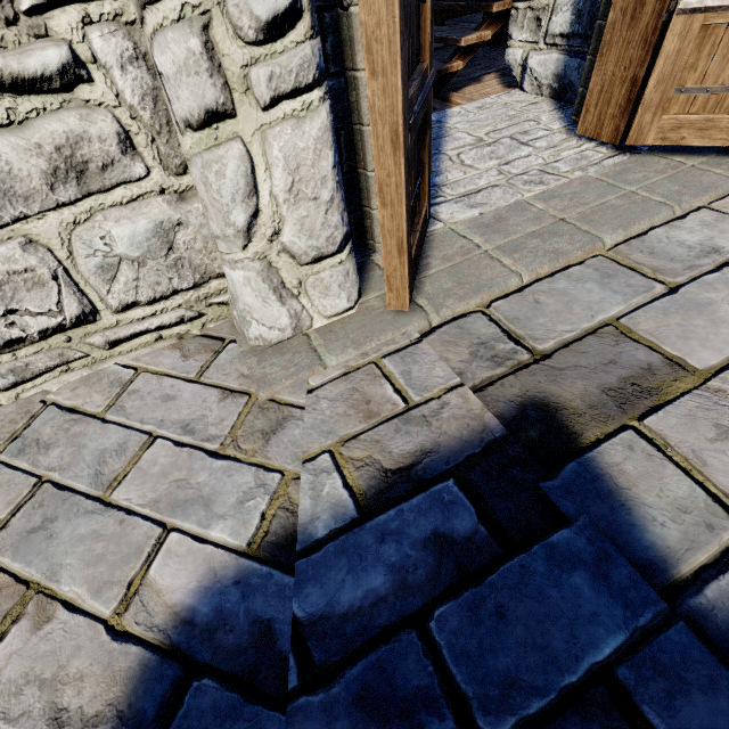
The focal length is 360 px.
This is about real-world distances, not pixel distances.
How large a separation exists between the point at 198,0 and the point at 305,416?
49.0 inches

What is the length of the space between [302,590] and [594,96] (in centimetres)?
339

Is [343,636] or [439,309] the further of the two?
[439,309]

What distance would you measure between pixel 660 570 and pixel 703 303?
122 centimetres

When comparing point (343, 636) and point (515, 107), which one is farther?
point (515, 107)

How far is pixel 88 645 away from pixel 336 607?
69cm

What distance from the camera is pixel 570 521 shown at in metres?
1.07

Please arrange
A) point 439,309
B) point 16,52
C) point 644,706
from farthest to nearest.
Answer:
point 439,309 > point 16,52 > point 644,706

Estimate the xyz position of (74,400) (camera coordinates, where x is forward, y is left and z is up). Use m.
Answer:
(1.62, 1.29, -0.16)

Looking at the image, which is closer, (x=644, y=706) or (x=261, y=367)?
(x=644, y=706)

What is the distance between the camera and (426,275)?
187 centimetres

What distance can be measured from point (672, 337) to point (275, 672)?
1807 millimetres

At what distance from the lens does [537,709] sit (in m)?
0.81

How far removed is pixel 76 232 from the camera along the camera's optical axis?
1339 millimetres

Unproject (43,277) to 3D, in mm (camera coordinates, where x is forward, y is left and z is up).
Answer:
(1381, 1215, 330)

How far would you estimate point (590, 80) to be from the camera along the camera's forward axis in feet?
8.20

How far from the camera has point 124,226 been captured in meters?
1.39

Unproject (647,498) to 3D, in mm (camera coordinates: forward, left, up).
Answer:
(1078, -837, -396)

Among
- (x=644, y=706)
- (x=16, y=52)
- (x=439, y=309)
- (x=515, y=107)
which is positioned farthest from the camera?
(x=515, y=107)

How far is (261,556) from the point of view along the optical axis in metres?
1.11

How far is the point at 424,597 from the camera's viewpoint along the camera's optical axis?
3.24 ft

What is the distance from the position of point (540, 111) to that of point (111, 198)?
3.60 m

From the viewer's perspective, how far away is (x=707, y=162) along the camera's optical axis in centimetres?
229
